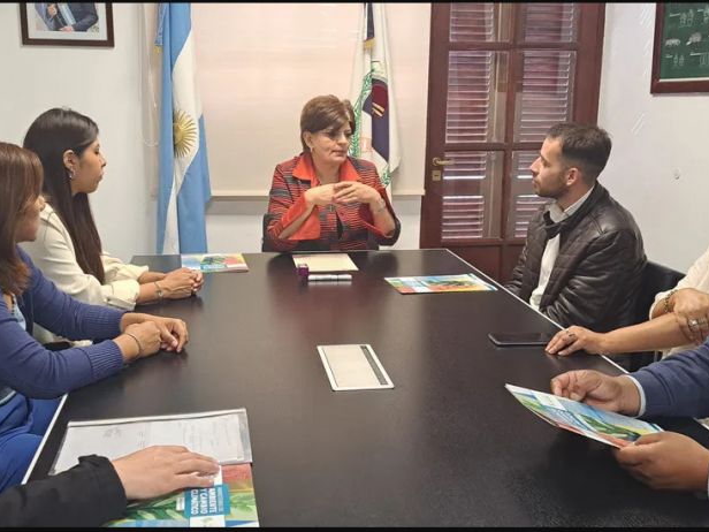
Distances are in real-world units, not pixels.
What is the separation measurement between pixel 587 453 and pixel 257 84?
3184 mm

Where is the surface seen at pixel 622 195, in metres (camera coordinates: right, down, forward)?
(1.45, -0.38, 4.20)

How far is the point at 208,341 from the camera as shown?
182 centimetres

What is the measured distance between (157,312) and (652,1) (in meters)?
3.06

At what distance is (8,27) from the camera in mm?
3802

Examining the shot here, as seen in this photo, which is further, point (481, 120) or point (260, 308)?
point (481, 120)

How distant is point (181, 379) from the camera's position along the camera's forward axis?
1562 millimetres

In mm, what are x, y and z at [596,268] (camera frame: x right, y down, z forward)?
(753, 9, 2412)

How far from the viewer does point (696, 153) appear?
3491 mm

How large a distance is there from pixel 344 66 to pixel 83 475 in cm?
331

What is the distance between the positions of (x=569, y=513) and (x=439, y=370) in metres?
0.59

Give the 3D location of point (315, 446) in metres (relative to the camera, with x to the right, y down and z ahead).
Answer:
(-0.06, 0.29, 1.24)

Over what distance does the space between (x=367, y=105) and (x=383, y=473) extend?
3.05m

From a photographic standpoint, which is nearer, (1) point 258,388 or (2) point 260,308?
(1) point 258,388

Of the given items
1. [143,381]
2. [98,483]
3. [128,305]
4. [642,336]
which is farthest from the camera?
[128,305]

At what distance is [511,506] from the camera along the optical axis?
1057 millimetres

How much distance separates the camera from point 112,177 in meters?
4.05

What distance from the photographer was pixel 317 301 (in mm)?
2213

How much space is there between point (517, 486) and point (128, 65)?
3.41 m

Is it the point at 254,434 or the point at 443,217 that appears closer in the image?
the point at 254,434

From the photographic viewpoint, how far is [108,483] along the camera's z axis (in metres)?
1.05

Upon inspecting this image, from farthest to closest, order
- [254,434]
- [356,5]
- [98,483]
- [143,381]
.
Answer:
[356,5]
[143,381]
[254,434]
[98,483]

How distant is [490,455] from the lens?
1210mm
